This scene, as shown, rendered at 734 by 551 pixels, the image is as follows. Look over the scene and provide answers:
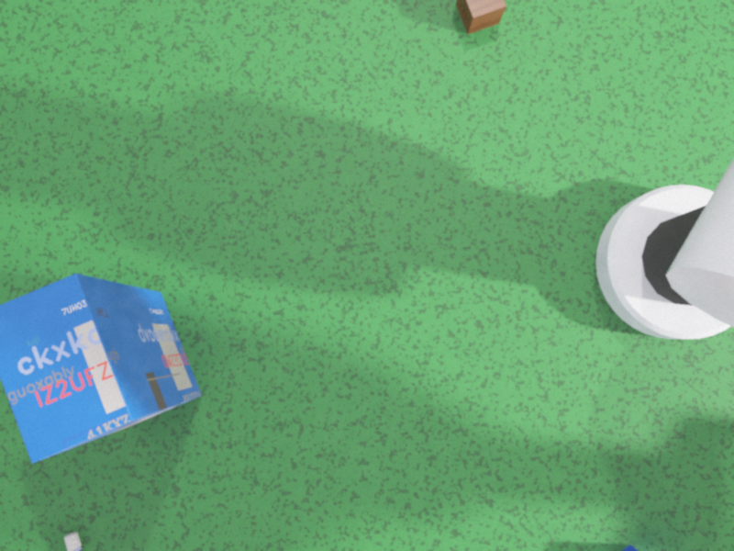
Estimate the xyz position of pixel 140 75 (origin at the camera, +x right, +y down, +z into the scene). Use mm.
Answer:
(-205, -181, 588)

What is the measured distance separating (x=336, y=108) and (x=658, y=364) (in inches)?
14.27

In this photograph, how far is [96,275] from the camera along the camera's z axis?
0.571 m

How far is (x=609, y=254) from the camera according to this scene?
0.543 metres

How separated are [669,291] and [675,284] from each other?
0.079m

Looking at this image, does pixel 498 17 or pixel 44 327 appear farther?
pixel 498 17

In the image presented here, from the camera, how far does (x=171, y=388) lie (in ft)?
1.598

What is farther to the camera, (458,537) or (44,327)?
(458,537)

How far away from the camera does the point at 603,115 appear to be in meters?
0.587

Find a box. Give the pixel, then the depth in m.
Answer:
[89,362], 0.395 m

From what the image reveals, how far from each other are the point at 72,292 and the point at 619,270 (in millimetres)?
414

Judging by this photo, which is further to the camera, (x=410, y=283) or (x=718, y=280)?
(x=410, y=283)

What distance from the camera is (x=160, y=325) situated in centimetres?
52.6

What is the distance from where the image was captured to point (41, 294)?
399 mm

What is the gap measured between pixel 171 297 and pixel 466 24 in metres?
0.359

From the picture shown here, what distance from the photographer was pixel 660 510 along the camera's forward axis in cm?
55.4

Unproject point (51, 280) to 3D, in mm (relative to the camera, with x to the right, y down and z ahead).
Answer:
(-276, 4, 570)

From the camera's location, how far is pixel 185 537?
55.0 centimetres
